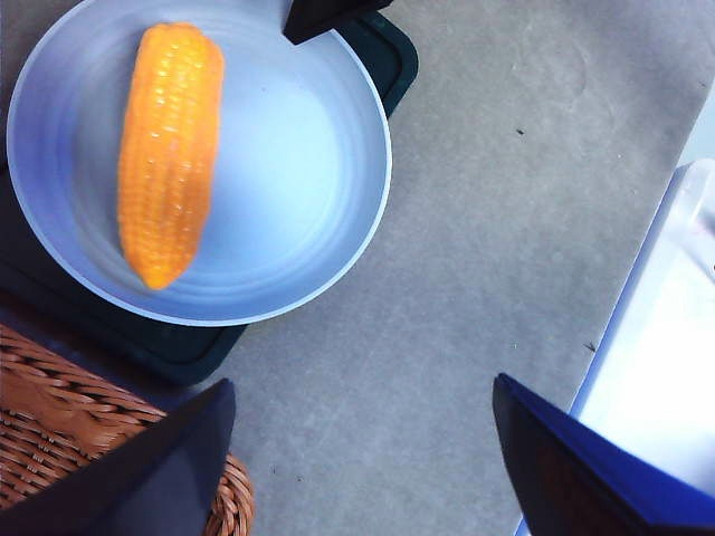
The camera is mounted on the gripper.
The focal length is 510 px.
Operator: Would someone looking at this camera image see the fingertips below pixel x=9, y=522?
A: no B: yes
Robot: A
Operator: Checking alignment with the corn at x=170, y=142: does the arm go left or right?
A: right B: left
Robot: B
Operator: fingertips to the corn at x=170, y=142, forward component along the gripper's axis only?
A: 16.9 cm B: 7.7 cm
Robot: A
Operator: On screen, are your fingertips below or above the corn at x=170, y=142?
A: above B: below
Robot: B
